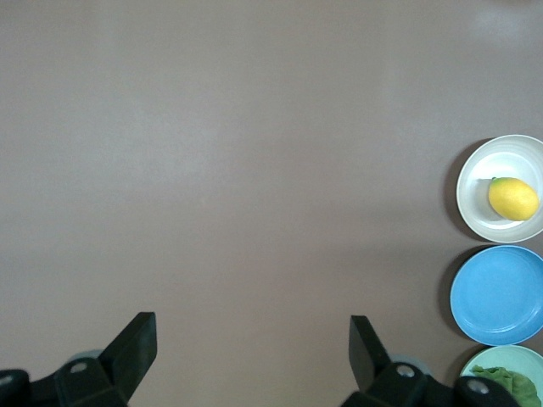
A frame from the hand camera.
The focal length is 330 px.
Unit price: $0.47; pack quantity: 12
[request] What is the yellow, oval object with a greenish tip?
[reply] A lemon
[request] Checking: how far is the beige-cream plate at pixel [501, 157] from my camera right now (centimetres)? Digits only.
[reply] 60.5
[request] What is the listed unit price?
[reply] The listed unit price is $0.47.
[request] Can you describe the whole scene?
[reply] A plain greyish-beige surface fills most of the view, with three round dishes lined up along the right edge. The top one is white and holds a lemon, the middle one is blue and empty, and the pale green one at the bottom holds something leafy and green. Two black gripper fingers reach in from the bottom edge.
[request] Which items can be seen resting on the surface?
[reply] Three plates, a lemon and something leafy green
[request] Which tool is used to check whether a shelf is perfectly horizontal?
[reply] A spirit level
